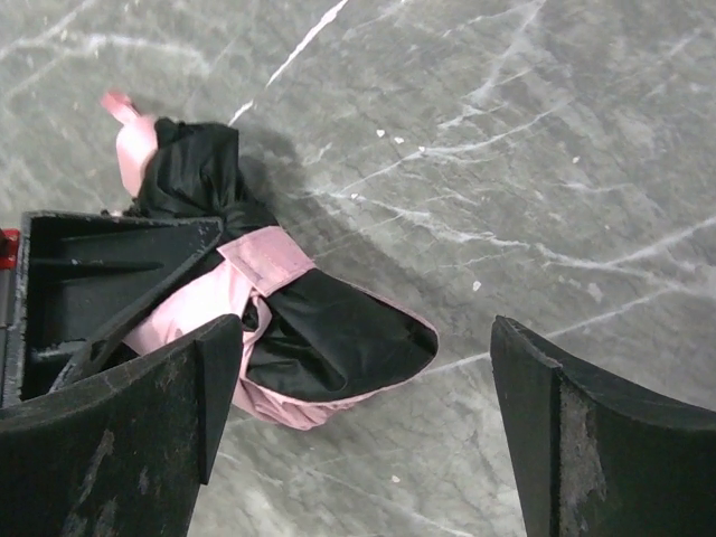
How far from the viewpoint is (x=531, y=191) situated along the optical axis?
0.228m

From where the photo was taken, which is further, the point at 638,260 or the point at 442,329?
the point at 442,329

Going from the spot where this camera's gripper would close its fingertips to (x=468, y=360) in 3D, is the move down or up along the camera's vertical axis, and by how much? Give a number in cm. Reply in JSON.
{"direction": "down", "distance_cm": 2.8}

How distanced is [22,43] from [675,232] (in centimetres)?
41.7

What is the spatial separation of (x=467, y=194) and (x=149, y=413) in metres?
0.184

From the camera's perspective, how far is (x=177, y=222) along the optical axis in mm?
234

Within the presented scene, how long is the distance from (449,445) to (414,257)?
0.096 meters

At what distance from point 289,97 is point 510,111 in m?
0.121

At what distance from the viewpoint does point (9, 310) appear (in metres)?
0.189

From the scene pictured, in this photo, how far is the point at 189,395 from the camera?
0.369 feet

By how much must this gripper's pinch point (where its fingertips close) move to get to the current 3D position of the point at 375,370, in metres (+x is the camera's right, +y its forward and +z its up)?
(0.004, 0.037, -0.021)

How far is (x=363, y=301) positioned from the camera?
20.2 centimetres

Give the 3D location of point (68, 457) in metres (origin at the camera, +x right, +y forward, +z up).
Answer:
(-0.041, 0.071, -0.027)

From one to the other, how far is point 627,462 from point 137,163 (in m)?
0.252

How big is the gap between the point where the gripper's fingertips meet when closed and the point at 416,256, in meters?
0.104

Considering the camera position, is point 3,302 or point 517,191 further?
point 517,191

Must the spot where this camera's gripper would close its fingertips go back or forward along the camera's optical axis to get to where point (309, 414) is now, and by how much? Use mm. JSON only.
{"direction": "forward", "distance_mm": 54}

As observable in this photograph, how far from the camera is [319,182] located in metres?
0.266

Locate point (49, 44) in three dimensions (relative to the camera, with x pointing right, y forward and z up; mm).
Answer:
(-206, 332, 150)

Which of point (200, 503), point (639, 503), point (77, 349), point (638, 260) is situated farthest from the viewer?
point (200, 503)

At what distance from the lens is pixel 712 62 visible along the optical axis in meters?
0.202

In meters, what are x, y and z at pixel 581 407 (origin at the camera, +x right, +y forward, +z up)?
(0.038, 0.079, -0.023)

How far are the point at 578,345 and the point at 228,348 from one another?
162 millimetres

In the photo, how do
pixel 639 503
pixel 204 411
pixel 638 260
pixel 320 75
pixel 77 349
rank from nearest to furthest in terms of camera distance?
1. pixel 639 503
2. pixel 204 411
3. pixel 77 349
4. pixel 638 260
5. pixel 320 75

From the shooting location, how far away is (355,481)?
0.258 metres

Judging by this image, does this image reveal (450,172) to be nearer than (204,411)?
No

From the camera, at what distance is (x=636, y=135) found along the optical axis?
0.213 metres
